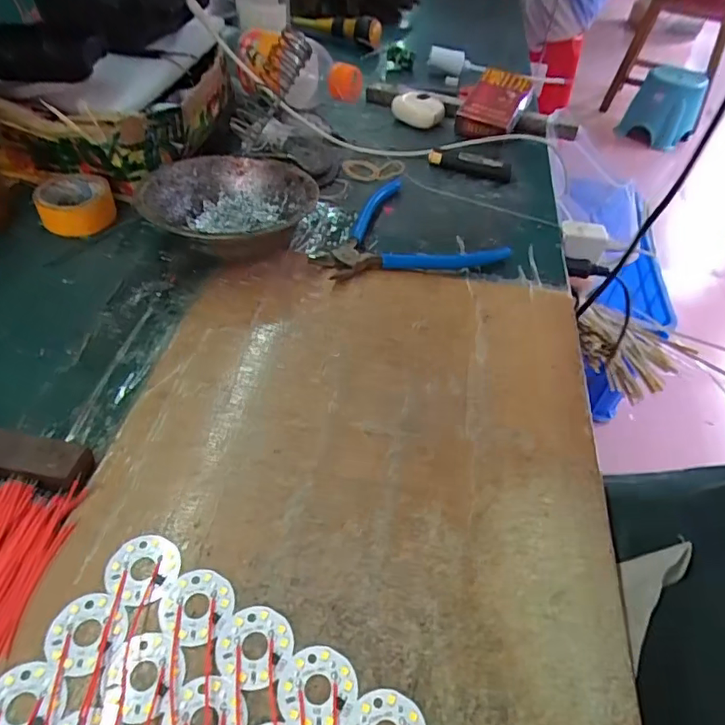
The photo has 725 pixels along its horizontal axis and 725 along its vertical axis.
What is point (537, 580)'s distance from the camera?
0.822ft

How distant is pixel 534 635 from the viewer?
23.4cm

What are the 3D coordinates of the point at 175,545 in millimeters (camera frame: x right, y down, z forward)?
(-86, 84, 248)

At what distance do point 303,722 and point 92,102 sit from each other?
0.451 meters

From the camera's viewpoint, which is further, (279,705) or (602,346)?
(602,346)

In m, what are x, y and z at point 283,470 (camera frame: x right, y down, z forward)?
(-0.041, 0.056, 0.280)

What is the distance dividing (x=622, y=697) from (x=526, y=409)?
150mm

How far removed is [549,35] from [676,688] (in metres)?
2.490

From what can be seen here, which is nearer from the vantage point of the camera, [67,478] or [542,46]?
[67,478]

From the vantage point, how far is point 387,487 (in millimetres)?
279

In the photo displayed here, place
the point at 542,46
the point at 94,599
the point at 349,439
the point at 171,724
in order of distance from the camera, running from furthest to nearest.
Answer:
the point at 542,46, the point at 349,439, the point at 94,599, the point at 171,724

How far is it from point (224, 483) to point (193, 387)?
0.068 m

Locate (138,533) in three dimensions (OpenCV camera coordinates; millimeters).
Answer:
(-104, 80, 251)

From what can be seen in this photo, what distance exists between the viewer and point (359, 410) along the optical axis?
311 millimetres

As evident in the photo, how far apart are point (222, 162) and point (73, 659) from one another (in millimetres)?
353

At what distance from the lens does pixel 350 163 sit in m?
0.509

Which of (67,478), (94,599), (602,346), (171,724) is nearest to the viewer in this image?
(171,724)

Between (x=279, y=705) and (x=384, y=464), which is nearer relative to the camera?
(x=279, y=705)

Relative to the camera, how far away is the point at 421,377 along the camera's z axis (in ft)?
1.098

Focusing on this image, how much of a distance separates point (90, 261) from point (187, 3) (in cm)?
23.8

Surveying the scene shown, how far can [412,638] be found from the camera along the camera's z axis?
9.02 inches

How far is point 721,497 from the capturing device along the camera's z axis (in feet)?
0.998

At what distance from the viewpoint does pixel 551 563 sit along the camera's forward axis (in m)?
0.256
